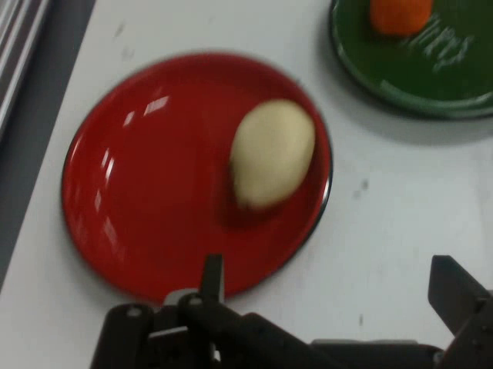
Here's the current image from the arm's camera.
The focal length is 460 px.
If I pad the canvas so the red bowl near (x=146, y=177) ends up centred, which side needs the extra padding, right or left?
left
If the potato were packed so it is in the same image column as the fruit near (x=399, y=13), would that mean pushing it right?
yes
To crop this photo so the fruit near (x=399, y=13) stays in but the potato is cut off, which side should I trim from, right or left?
left
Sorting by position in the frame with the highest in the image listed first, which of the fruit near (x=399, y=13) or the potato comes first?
the fruit
